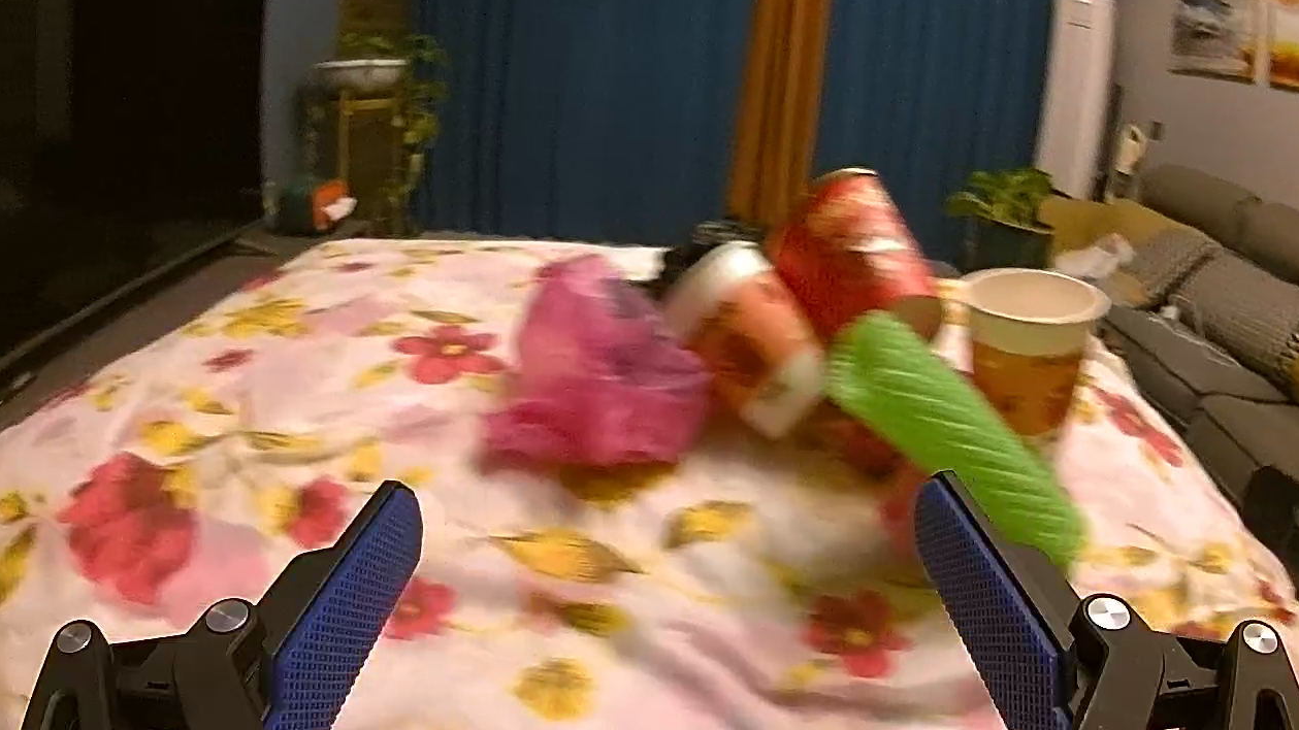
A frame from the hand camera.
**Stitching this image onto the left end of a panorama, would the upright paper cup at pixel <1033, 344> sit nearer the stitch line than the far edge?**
yes

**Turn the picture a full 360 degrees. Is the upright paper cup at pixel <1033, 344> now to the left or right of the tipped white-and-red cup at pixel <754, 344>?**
right

